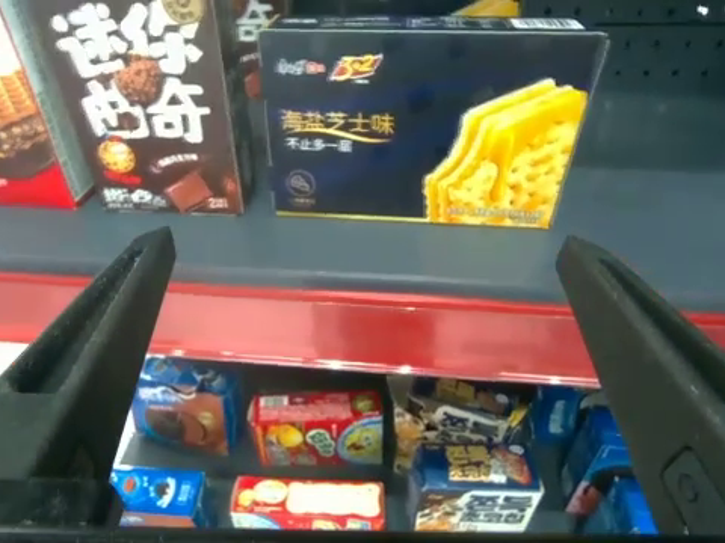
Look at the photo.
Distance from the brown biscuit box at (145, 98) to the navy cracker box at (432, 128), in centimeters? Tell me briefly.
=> Best guess: 15 centimeters.
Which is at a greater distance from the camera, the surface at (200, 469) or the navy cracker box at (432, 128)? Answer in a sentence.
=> The surface at (200, 469) is further.
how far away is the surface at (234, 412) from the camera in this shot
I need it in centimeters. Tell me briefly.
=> Depth: 59 centimeters.
